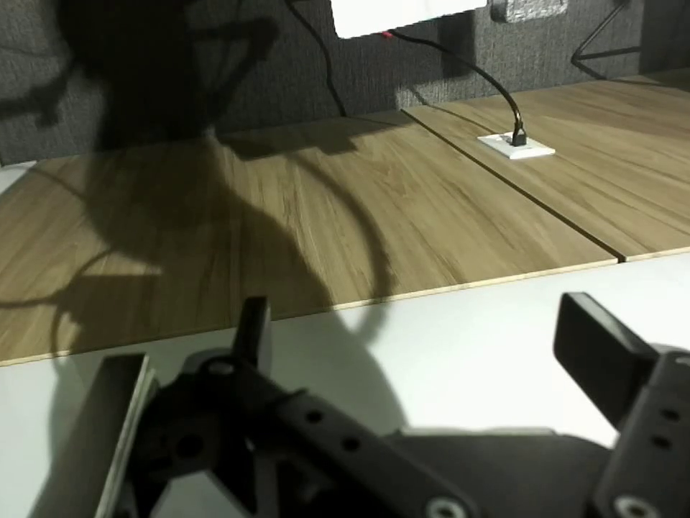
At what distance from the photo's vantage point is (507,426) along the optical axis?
42.8cm

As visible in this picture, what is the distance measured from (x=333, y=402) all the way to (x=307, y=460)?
0.397 metres

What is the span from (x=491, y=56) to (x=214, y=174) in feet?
2.534

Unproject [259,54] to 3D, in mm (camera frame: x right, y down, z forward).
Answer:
(-205, -490, 1254)

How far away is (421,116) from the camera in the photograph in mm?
1275

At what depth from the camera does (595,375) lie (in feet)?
0.466

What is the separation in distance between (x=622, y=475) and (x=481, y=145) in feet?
3.304

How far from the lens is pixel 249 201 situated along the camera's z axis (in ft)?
2.910

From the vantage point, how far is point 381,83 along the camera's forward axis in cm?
132.6

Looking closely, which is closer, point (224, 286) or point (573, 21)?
point (224, 286)

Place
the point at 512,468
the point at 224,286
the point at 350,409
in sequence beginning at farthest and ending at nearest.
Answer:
the point at 224,286, the point at 350,409, the point at 512,468

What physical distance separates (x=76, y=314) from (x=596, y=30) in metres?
1.363

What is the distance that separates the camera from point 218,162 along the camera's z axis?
1110mm

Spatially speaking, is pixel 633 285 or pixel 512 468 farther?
pixel 633 285

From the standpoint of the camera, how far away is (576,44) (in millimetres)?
1362

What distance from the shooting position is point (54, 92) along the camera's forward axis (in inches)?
48.24

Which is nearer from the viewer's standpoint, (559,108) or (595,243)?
(595,243)

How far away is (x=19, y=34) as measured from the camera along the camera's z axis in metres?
1.158

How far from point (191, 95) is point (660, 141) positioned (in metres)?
1.000

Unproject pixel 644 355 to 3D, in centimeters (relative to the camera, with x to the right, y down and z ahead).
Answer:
(7.1, 2.3, 12.9)

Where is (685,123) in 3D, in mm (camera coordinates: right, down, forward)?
(638, -255, 1023)

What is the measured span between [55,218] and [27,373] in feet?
1.525

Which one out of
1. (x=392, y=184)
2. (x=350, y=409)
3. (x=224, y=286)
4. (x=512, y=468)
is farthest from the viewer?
(x=392, y=184)
